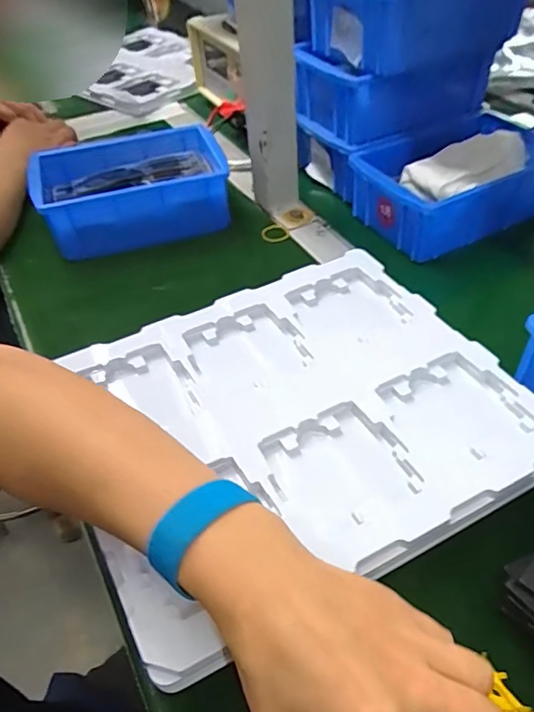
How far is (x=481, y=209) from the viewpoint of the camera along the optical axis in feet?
1.724

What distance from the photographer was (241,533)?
0.674ft

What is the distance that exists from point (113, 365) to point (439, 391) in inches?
10.46

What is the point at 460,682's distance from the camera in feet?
0.597

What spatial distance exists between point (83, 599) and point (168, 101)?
3.265ft

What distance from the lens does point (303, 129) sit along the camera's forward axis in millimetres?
649

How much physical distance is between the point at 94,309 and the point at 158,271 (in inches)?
3.10

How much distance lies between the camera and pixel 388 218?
56.7cm

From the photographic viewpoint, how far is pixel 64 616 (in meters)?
1.030

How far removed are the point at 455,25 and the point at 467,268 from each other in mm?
241

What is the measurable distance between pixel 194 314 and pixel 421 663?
0.340 m

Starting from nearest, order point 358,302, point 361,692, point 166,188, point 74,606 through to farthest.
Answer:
1. point 361,692
2. point 358,302
3. point 166,188
4. point 74,606

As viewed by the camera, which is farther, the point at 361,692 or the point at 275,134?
the point at 275,134

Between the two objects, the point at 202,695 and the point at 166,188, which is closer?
the point at 202,695

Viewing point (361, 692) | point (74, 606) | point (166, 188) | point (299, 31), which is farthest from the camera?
point (74, 606)

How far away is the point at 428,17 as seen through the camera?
21.10 inches

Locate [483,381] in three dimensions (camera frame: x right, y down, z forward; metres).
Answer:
(0.169, 0.024, 0.382)

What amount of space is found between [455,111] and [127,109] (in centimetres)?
50.3

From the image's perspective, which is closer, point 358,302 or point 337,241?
point 358,302

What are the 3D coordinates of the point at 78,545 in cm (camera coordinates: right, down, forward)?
(-44.6, 45.6, 110.1)

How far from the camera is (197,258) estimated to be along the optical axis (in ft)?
1.854

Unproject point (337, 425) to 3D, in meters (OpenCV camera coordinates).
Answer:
(0.052, 0.056, 0.360)

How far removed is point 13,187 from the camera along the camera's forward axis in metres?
0.623
